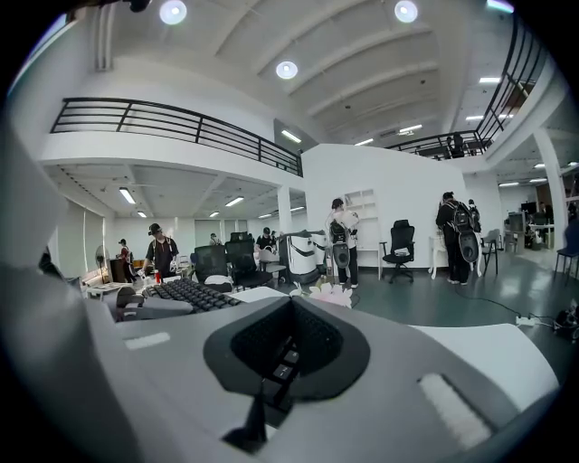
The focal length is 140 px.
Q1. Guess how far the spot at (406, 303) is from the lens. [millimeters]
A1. About 1258mm from the camera.

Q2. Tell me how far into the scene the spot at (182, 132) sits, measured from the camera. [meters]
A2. Looks like 1.676m.

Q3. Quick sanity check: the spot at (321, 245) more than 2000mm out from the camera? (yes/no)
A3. yes

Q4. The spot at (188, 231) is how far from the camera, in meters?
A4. The spot at (188, 231) sits about 4.902m away.

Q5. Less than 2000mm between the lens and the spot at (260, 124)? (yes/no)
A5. no

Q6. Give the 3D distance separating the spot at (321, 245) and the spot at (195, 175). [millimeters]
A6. Somewhere around 3083mm.

